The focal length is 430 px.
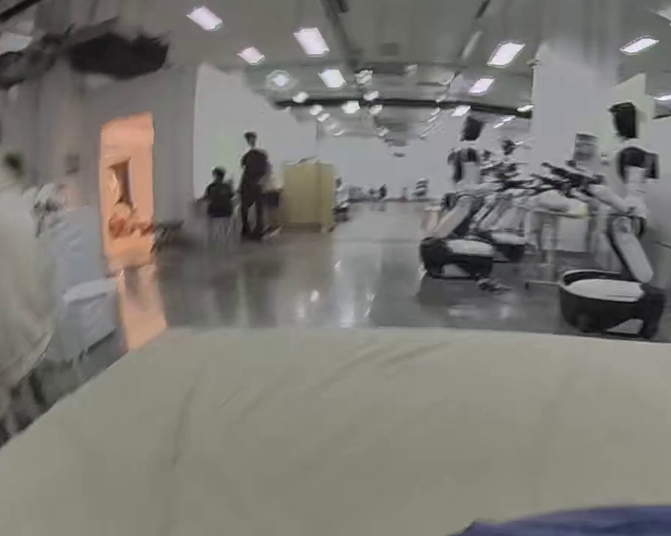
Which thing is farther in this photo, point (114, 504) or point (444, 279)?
point (444, 279)

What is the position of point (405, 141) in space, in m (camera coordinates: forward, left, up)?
(7.982, -1.206, 2.434)

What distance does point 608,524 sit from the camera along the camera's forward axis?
0.340m

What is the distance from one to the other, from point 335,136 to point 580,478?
8186 millimetres

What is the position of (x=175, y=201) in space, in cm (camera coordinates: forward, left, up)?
(720.7, 275.7, 121.7)

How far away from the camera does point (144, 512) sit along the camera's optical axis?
0.445 metres

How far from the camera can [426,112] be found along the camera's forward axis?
25.753ft

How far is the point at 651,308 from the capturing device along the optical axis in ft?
7.059

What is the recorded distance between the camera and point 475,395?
0.705m

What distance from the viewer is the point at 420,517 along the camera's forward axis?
0.407 metres

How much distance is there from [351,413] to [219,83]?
7.821 metres

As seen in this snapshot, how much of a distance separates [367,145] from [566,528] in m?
8.071

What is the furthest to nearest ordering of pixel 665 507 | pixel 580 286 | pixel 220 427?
pixel 580 286 → pixel 220 427 → pixel 665 507

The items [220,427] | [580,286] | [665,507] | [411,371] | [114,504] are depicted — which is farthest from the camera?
[580,286]

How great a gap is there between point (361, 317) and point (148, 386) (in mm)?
2261

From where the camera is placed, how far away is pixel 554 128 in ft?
18.297

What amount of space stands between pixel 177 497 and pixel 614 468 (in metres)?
0.588

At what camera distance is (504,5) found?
641.4 centimetres

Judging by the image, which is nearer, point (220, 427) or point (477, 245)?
point (220, 427)

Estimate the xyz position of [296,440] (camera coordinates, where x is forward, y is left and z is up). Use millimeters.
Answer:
(593, 65, -244)

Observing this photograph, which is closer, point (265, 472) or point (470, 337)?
point (265, 472)

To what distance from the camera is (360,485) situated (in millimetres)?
477

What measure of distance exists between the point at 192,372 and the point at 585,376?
84.1cm
